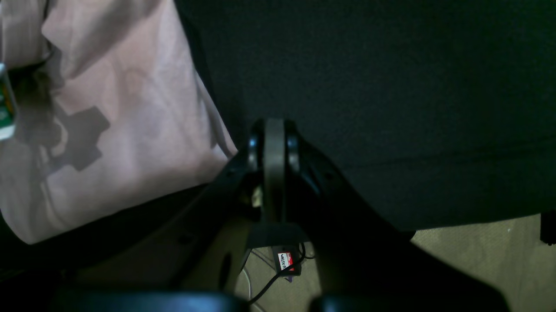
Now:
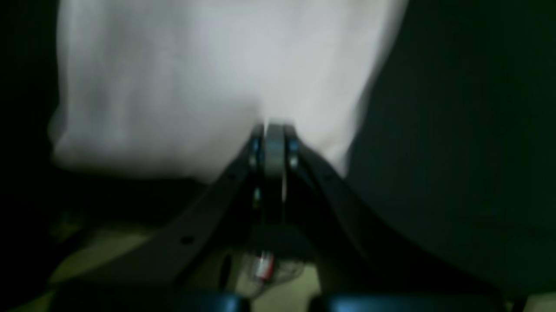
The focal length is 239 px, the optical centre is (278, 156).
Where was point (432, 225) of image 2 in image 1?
[350, 182]
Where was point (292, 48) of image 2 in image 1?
[172, 66]
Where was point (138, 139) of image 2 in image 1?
[82, 183]
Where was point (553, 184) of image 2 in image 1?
[448, 109]
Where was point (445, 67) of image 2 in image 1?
[305, 37]
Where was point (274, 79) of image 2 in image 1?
[167, 98]
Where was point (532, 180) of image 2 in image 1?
[426, 112]
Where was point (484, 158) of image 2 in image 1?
[372, 107]
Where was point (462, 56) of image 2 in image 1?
[316, 23]
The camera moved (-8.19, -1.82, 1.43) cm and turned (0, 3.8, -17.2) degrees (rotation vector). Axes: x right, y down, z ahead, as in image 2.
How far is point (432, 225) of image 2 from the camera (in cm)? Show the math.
Same point in image 1: (350, 182)
Lens distortion: small
Corrected for the turn = (350, 182) rotated by (0, -3.8, 17.2) degrees = (323, 199)
Disparity in x = 323 - 432 = -109 px
Pixels from centre = 323 - 278 = 45 px
Depth = (focal length × move right - pixels from centre × move ahead) / disparity = (239 × (-8.19) - 45 × 1.43) / (-109) = (-1957.41 - 64.35) / (-109) = -2021.76 / (-109) = 18.5 cm
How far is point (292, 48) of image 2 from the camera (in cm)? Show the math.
Same point in image 1: (172, 66)
Lens distortion: small
Corrected for the turn = (172, 66) rotated by (0, -3.8, 17.2) degrees = (185, 33)
Disparity in x = 185 - 292 = -107 px
Pixels from centre = 185 - 278 = -93 px
Depth = (focal length × move right - pixels from centre × move ahead) / disparity = (239 × (-8.19) - (-93) × 1.43) / (-107) = (-1957.41 - (-132.99)) / (-107) = -1824.42 / (-107) = 17.1 cm
